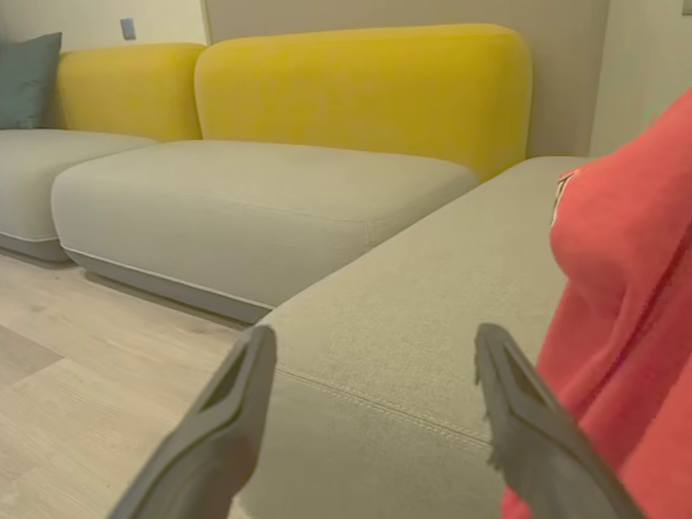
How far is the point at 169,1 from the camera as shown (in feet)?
7.866

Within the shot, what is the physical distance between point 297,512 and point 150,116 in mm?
1940

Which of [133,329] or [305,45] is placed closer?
[133,329]

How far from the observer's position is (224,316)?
135.7cm

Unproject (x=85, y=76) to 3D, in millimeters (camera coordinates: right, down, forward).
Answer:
(-1134, -799, 2303)

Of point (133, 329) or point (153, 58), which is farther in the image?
point (153, 58)

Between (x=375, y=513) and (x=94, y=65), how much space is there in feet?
7.742

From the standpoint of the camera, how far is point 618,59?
4.745 ft

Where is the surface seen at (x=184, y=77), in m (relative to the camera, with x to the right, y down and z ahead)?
(-0.623, -0.703, 2.023)

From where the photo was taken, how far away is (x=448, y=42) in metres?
1.345

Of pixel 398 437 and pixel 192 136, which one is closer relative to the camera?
pixel 398 437

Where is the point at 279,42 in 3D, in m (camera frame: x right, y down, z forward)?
(-0.220, -0.719, 1.714)

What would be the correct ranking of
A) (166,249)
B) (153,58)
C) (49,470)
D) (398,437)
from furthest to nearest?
(153,58)
(166,249)
(49,470)
(398,437)

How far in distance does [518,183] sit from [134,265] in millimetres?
1043

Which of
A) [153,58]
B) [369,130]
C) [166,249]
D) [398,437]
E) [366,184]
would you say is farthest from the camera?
[153,58]

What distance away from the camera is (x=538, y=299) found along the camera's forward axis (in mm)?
542

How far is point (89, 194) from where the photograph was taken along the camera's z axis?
1.471 m

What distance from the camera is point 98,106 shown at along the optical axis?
2.321 m

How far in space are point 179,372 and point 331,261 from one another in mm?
433

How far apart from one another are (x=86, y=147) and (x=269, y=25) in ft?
2.708

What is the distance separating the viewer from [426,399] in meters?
0.447

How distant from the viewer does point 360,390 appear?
0.483 metres

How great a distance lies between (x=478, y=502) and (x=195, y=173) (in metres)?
1.127
